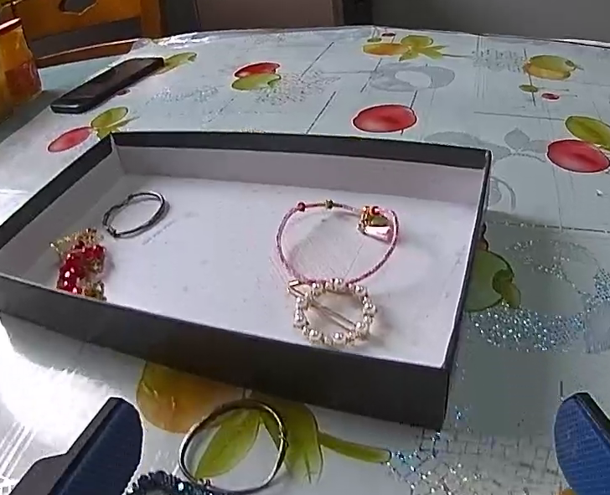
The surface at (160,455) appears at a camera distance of 207 mm.
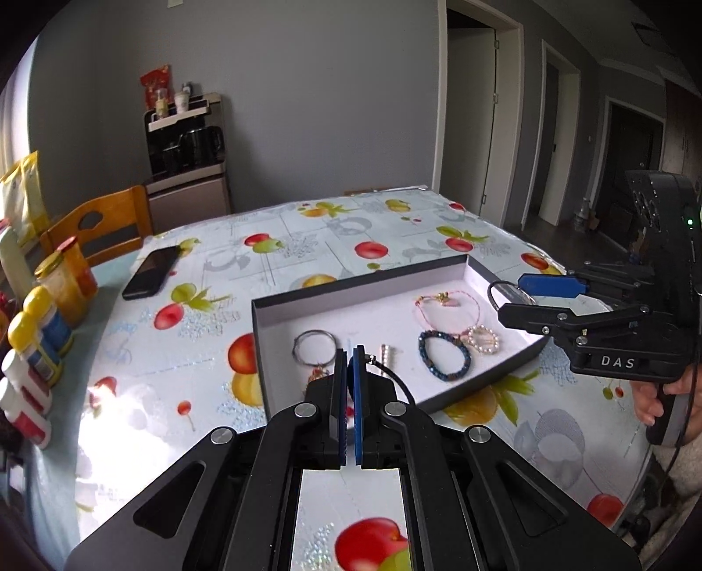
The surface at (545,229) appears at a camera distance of 2437 mm.
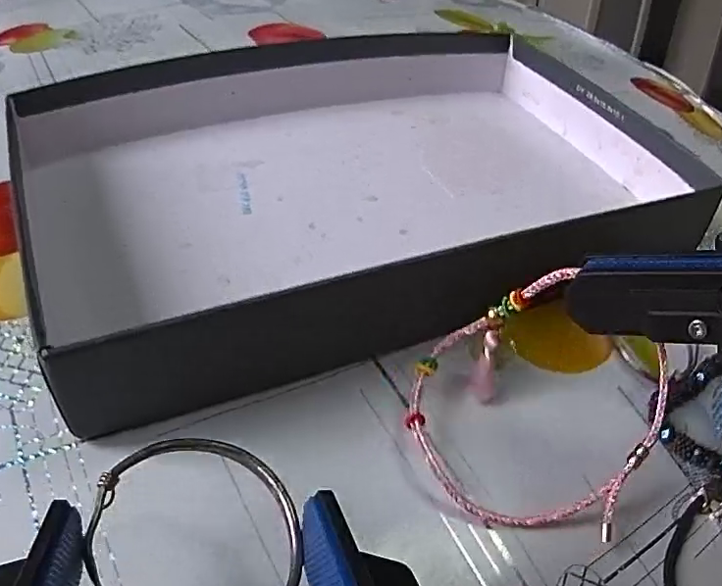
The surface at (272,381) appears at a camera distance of 178 mm.
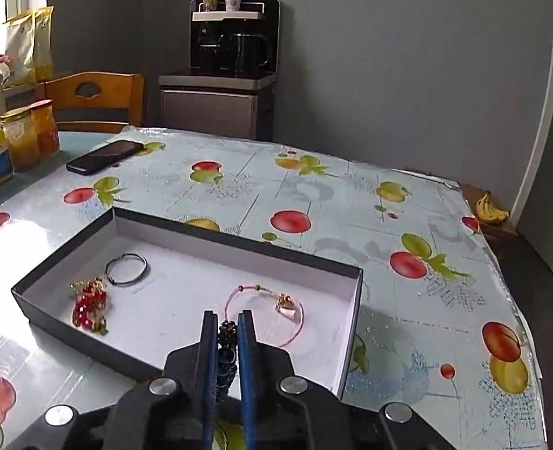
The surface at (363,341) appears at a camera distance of 291 mm.
